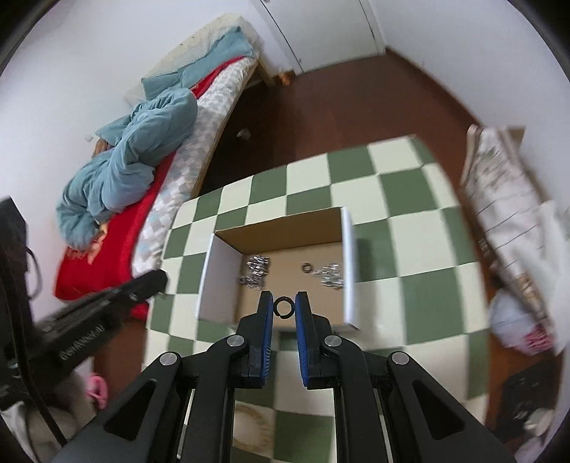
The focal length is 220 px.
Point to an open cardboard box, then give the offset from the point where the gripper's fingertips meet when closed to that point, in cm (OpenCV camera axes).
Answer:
(347, 271), offset (5.5, -1.1, 5.7)

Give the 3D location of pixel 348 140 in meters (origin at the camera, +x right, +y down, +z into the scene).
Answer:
(0.326, -0.509, 0.986)

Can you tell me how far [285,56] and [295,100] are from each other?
67.3 centimetres

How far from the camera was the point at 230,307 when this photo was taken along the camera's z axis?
295mm

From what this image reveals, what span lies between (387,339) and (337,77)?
1.87m

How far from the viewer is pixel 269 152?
1203 mm

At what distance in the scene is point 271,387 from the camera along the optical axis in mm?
230

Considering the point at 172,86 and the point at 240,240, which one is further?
the point at 172,86

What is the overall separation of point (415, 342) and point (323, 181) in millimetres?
267

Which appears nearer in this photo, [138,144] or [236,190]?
[236,190]

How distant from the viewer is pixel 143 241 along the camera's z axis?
0.49 m

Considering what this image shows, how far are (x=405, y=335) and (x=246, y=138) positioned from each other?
4.988 feet

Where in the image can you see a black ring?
(284, 306)

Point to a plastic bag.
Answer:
[524, 328]

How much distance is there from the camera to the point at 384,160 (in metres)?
0.30

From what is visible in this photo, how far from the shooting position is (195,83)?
4.445 feet

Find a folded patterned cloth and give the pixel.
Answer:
[506, 199]

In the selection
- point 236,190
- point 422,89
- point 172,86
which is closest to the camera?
point 236,190

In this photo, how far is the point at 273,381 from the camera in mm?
233

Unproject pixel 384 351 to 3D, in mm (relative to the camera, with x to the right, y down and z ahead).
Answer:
(109, 118, 198)

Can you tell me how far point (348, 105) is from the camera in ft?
3.69
